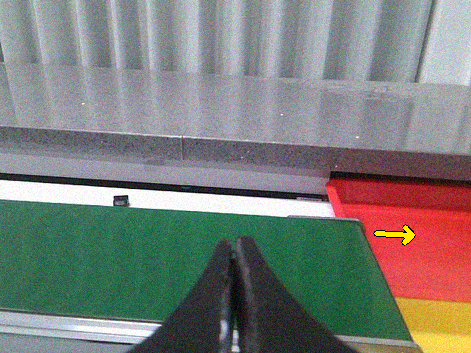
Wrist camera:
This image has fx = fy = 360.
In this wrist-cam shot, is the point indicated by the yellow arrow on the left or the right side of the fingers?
Right
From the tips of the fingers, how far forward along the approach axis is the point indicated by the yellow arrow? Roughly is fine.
33 cm
